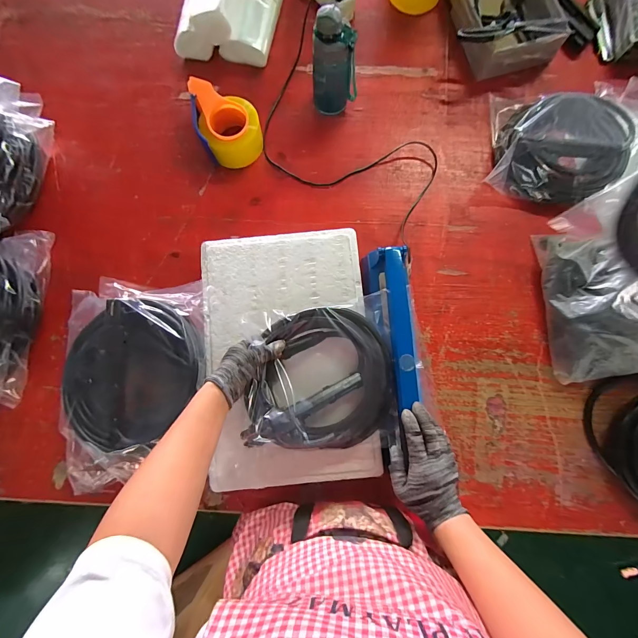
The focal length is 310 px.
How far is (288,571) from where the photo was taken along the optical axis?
0.35 m

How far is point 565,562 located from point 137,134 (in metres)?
1.88

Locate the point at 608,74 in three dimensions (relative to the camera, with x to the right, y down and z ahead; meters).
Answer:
(0.609, -0.515, 0.656)

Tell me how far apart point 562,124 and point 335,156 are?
0.43 meters

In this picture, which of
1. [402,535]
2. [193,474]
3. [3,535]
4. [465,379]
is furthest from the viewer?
[3,535]

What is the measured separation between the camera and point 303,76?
2.161 ft

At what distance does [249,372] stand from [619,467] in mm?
632

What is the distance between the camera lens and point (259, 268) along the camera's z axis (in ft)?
1.80

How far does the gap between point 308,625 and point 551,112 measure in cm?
81.7

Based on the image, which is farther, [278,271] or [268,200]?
[268,200]

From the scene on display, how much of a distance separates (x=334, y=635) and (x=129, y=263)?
2.062 feet

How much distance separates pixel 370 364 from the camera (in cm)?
48.2

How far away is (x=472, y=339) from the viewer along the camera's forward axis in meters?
0.59

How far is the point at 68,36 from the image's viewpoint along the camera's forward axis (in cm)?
66.9

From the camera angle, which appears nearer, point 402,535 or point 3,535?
point 402,535

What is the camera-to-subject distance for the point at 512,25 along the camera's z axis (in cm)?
59.2

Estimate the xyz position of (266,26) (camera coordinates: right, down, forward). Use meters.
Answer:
(-0.109, -0.603, 0.641)

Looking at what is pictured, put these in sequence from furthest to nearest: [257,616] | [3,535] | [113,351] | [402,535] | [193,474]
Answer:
[3,535]
[113,351]
[402,535]
[193,474]
[257,616]

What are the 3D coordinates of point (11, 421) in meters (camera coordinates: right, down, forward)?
(-0.548, 0.183, 0.556)

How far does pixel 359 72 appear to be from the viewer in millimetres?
666

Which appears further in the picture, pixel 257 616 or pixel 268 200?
pixel 268 200

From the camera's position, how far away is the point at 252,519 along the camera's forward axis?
0.48 metres

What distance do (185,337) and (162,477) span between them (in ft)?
0.71
